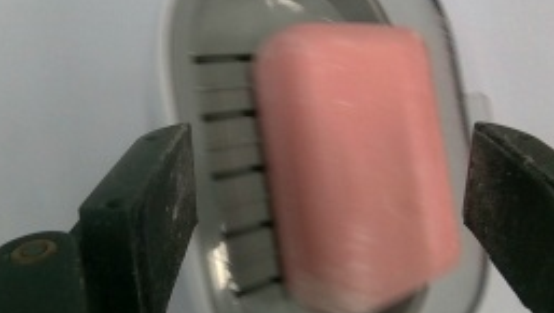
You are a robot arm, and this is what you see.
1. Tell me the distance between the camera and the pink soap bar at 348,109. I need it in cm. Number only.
12.1
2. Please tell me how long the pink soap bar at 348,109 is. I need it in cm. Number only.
7.5
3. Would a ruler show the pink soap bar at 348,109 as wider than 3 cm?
yes
